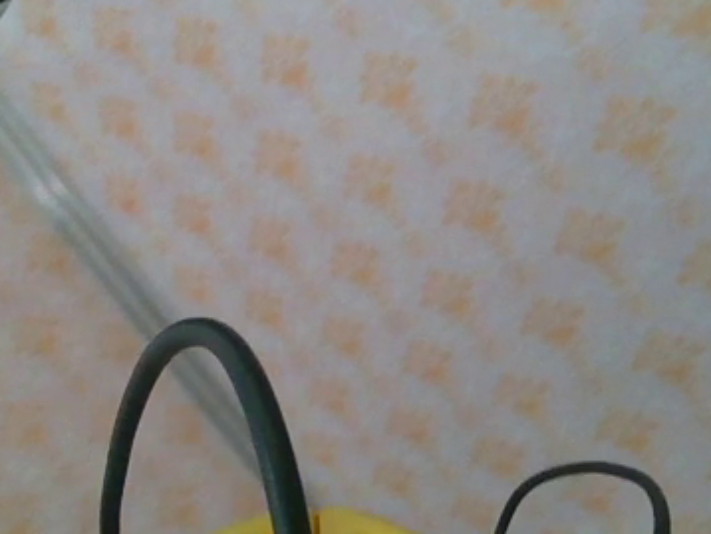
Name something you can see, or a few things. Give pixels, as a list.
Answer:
- single black cable [255, 380]

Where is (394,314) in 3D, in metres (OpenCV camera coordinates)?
(0.036, 0.045, 0.746)

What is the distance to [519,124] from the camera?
584mm

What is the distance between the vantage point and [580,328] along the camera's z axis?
65.7 cm

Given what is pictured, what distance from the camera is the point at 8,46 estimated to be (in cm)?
79.5

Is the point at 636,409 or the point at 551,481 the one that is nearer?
the point at 636,409

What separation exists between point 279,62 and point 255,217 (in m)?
0.170

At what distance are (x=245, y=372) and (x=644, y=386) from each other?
2.088 feet

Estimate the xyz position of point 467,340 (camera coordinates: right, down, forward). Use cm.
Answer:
(10.3, 6.7, 72.1)

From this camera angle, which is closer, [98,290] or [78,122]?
[78,122]

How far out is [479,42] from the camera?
1.849 feet

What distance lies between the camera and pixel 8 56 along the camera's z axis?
80.2cm

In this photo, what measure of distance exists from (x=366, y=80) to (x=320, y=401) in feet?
1.277

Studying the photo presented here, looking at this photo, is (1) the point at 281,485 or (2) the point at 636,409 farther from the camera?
(2) the point at 636,409

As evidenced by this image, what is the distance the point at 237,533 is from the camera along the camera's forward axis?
0.082 metres

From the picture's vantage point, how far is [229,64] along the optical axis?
678mm

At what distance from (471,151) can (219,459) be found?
0.508 m

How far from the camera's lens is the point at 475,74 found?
1.898ft
